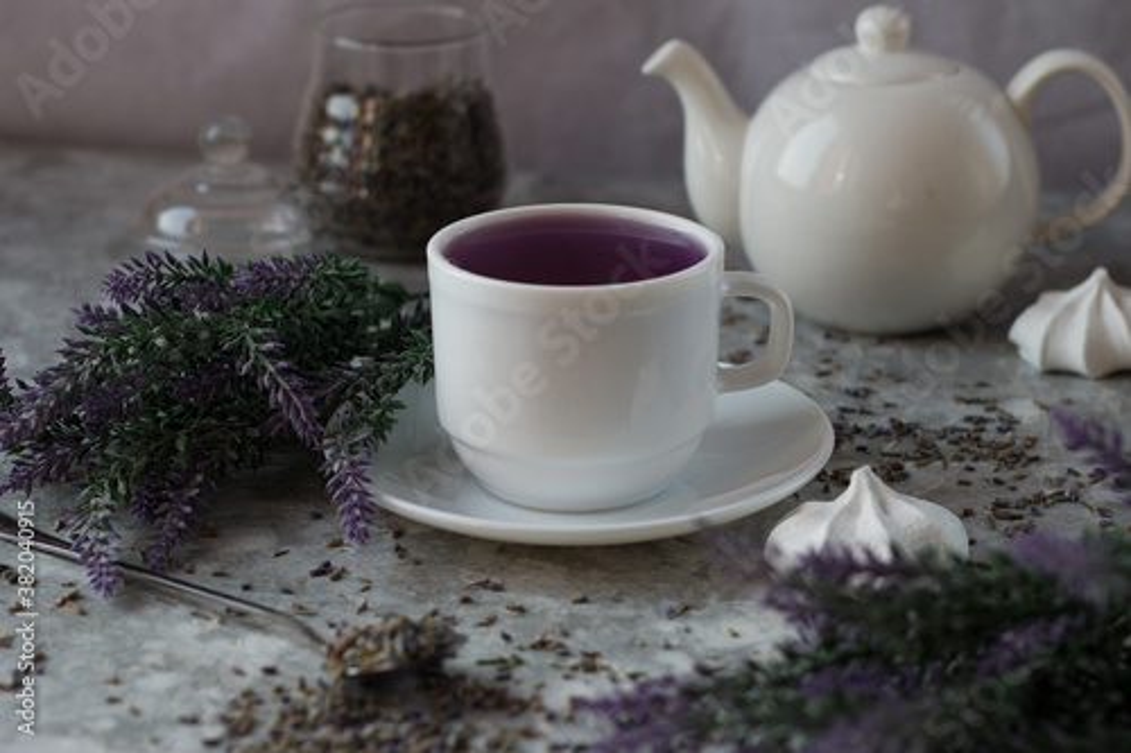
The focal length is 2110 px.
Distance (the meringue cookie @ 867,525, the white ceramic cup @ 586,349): 10 centimetres
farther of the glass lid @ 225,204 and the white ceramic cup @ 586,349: The glass lid
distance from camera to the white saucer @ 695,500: 63 centimetres
